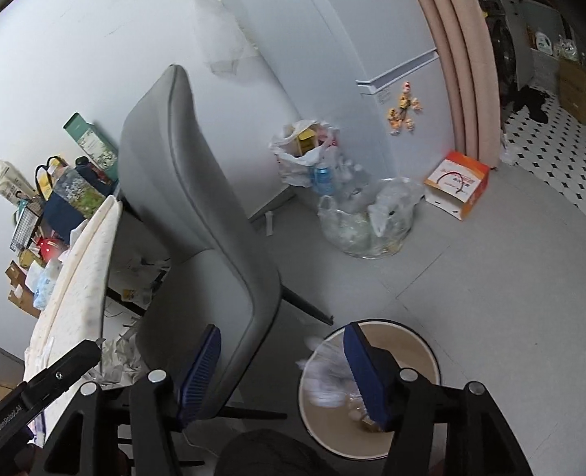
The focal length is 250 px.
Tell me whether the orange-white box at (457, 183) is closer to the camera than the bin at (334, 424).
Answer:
No.
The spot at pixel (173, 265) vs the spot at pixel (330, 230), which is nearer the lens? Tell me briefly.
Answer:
The spot at pixel (173, 265) is in front.
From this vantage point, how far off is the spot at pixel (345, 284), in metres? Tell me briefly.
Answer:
0.92m from the camera.
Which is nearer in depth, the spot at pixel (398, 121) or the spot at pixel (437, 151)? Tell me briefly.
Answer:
The spot at pixel (398, 121) is closer.
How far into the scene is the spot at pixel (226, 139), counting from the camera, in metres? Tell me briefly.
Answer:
The camera is 1.04m from the spot at pixel (226, 139).
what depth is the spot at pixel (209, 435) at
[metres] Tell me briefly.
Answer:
The depth is 0.75m.
